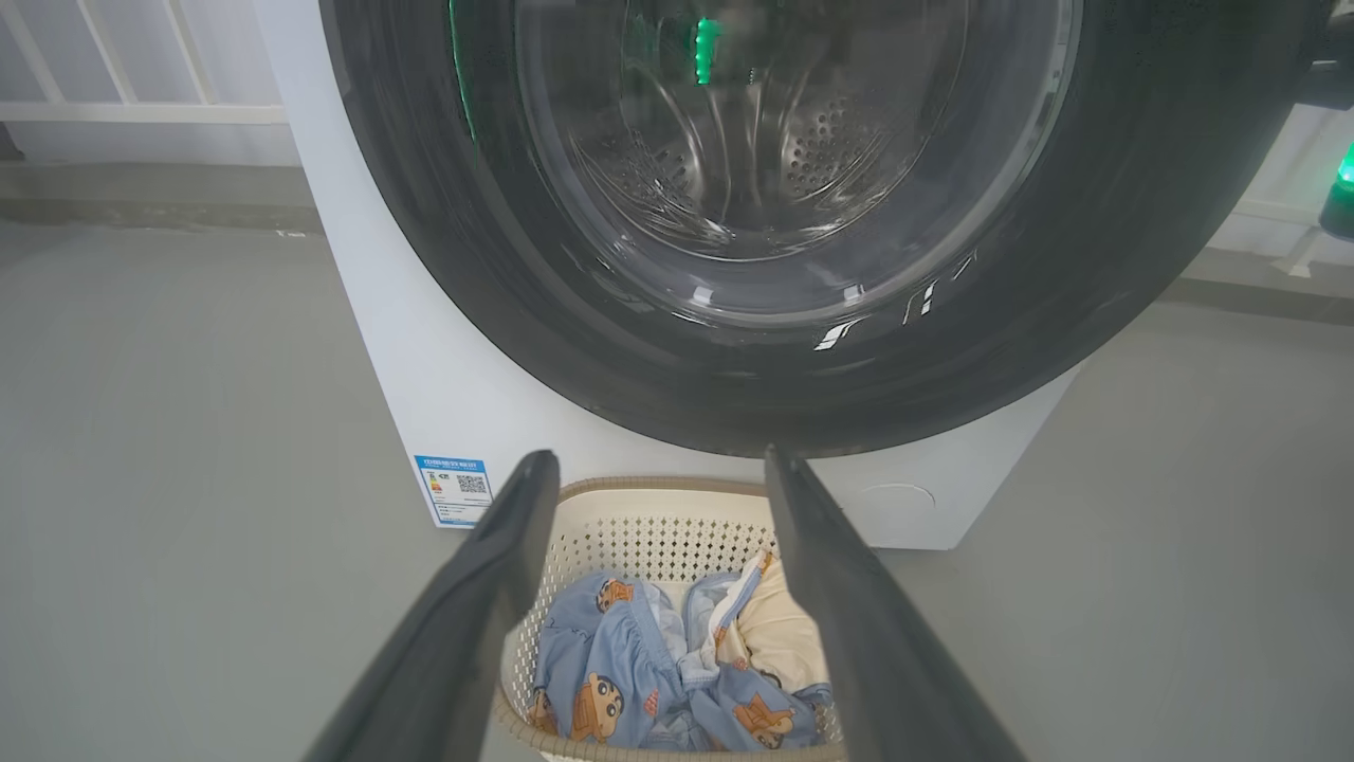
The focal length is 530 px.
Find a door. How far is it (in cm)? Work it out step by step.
Pixel: (1059, 266)
Edge pixels: (401, 228), (1215, 228)
Size in the image = 1215 - 401 = 814 px
True size ≈ 48.9 cm
Distance from the camera = focal length · true size / size in the image = 530 · 48.9 / 814 = 31.8 cm
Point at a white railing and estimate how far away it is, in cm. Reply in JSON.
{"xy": [107, 107], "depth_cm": 102.1}
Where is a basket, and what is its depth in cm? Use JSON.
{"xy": [657, 540], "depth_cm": 53.2}
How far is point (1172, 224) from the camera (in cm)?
29.7
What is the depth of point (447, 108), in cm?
29.7
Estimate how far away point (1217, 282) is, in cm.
119.9
